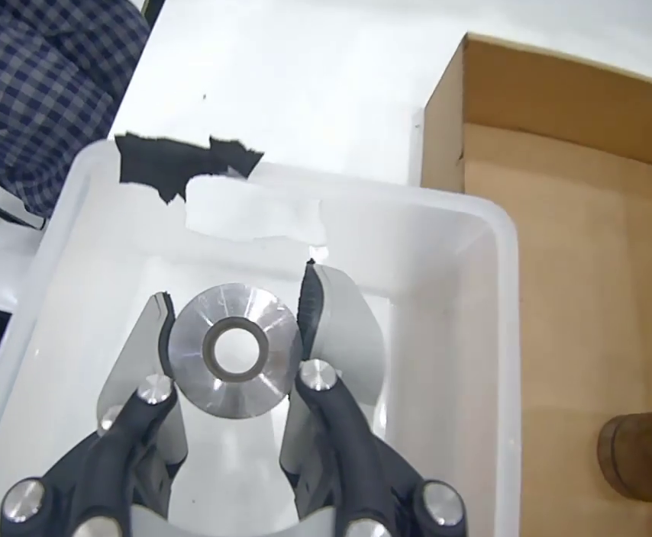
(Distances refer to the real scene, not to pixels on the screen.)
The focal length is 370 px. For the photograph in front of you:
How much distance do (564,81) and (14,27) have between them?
1.835ft

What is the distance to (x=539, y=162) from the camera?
327mm

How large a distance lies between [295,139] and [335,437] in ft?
0.874

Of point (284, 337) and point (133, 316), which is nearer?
point (284, 337)

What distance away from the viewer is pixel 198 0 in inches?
13.88

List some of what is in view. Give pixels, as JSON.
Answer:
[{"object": "metal disc", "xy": [232, 352]}, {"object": "clear bin", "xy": [452, 333]}]

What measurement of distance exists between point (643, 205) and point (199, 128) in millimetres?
364

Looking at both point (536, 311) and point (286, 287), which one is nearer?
point (286, 287)

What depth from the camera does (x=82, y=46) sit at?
0.420 metres

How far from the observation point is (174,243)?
0.227 meters

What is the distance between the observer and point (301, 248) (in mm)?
218

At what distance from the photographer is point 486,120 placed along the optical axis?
0.328 metres

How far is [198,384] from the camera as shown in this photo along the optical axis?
0.327ft

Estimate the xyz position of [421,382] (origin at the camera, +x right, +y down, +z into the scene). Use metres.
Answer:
(0.051, 0.063, 0.208)

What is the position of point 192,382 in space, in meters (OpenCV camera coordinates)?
(-0.039, 0.033, 0.099)

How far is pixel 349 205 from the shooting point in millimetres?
177

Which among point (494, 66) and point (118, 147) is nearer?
point (118, 147)

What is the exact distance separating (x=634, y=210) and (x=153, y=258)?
374mm
